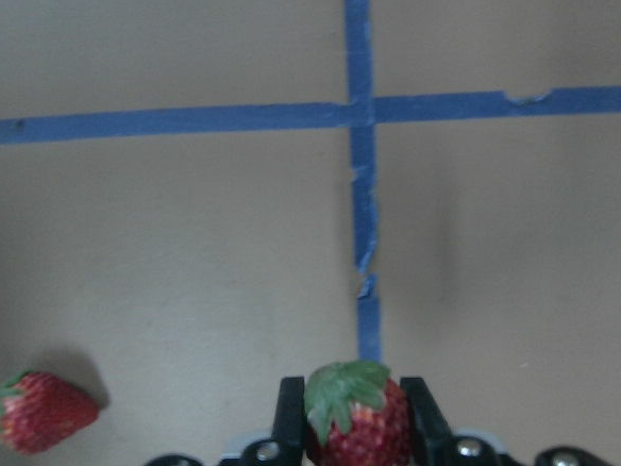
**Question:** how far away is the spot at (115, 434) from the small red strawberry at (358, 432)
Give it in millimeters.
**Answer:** I get 136 mm.

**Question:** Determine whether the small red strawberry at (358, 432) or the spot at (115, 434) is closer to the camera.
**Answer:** The small red strawberry at (358, 432), I think.

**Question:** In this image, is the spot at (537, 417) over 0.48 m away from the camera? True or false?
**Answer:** False

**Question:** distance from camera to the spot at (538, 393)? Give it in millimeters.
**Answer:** Maybe 198 mm.

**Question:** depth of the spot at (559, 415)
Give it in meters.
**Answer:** Around 0.198 m.

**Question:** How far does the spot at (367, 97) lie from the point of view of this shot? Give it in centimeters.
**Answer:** 18.7 cm or so.

